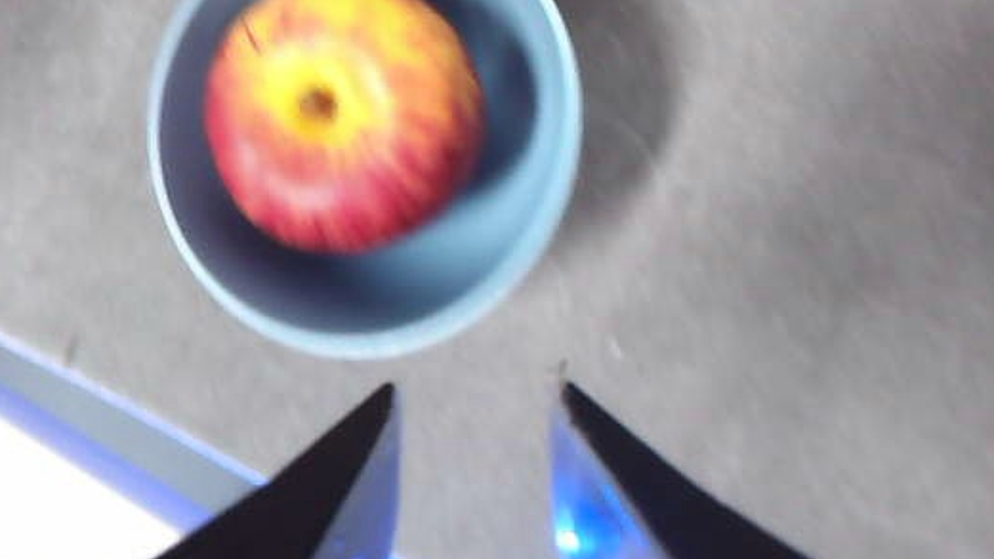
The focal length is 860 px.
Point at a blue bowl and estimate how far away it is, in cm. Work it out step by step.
Location: (384, 302)
Endpoints: (149, 122), (580, 122)
Apparent size = 580 - 149 = 431 px
Actual size ≈ 12.0 cm
Distance from the camera = focal length · actual size / apparent size = 860 · 12.0 / 431 = 23.9 cm
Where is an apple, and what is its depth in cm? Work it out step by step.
Location: (342, 88)
Endpoints: (212, 154), (473, 67)
Apparent size = √((473 - 212)² + (154 - 67)²) = 275 px
Actual size ≈ 7.3 cm
Distance from the camera = focal length · actual size / apparent size = 860 · 7.3 / 275 = 22.8 cm
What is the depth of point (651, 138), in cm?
26.3
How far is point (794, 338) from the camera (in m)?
0.249
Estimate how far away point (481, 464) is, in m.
0.271
